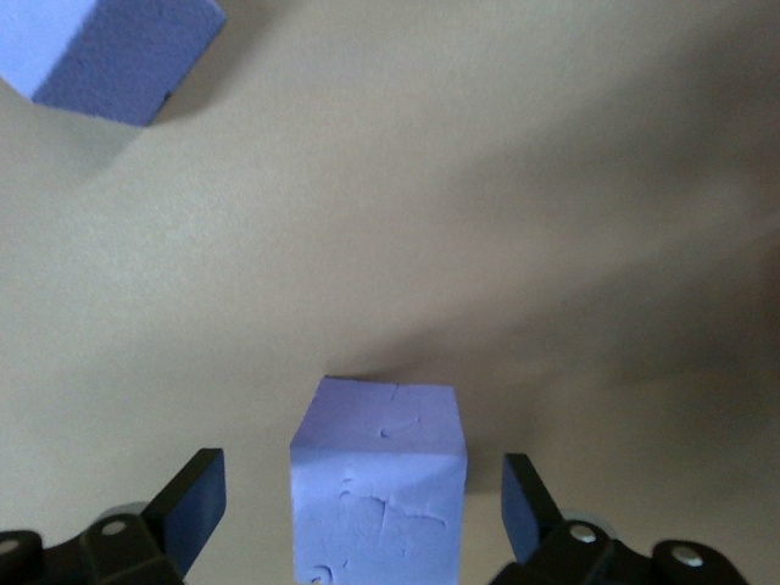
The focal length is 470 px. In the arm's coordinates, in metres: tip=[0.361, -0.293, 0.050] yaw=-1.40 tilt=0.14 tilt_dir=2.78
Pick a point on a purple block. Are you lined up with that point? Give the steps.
Purple block: at (382, 488)
Spot straight below the gripper: (364, 476)
Gap right in the picture ≈ 0.006 m
Gap up in the picture ≈ -0.004 m
Picture right, in the arm's axes = (cos(yaw), sin(yaw)) = (cos(-1.40), sin(-1.40)) = (0.170, -0.985)
Picture up, in the arm's axes = (-sin(yaw), cos(yaw)) = (0.985, 0.170)
Move = gap right × picture right + gap up × picture up = 0.006 × (0.170, -0.985) + (-0.004) × (0.985, 0.170) = (-0.003, -0.007) m
Target = tip + move = (0.361, -0.293) + (-0.003, -0.007) = (0.358, -0.300) m
Length of the move = √((-0.003)² + (-0.007)²) = 0.008 m
Lined up (within 0.02 m)? 0.008 < 0.02, so yes
